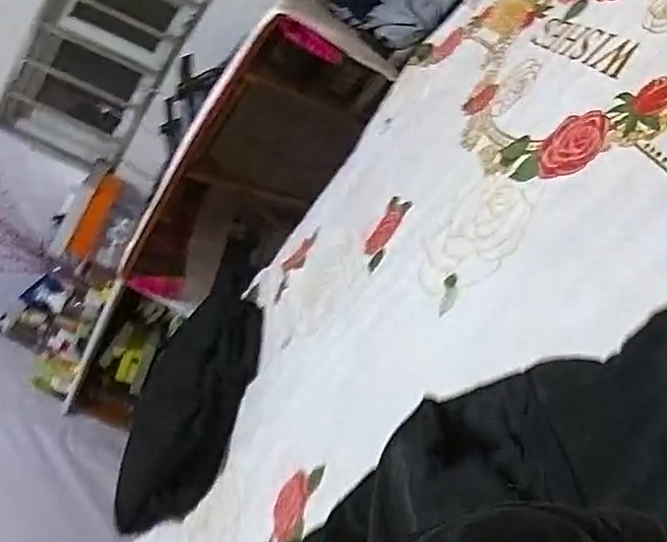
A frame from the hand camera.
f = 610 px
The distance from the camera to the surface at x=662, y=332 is two hundred sixty-four millimetres.
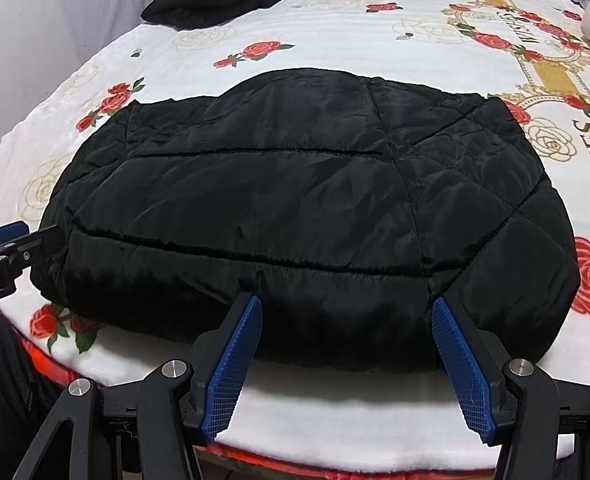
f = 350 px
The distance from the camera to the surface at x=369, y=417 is two hundred twenty-eight millimetres.
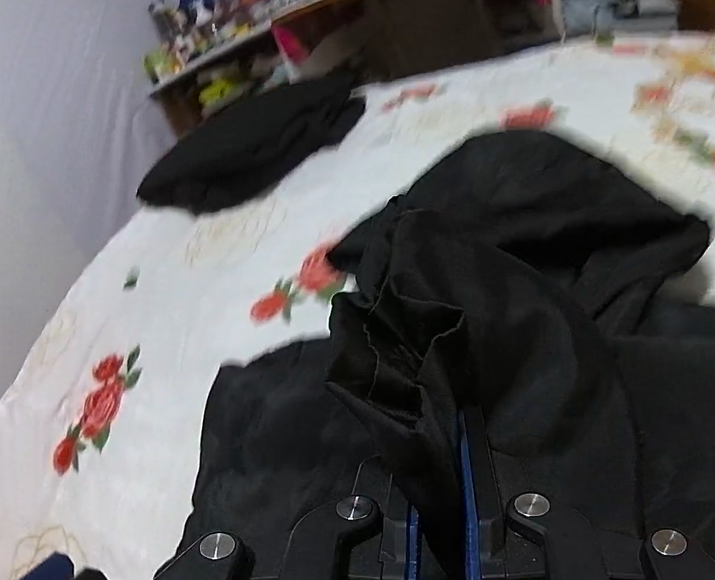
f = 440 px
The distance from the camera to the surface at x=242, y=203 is seven hundred fifty-one millimetres.
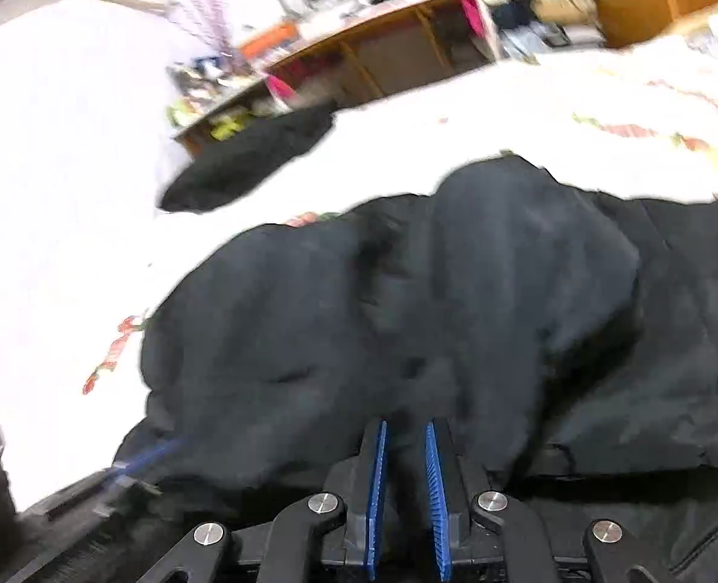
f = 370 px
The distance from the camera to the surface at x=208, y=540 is sixty millimetres.
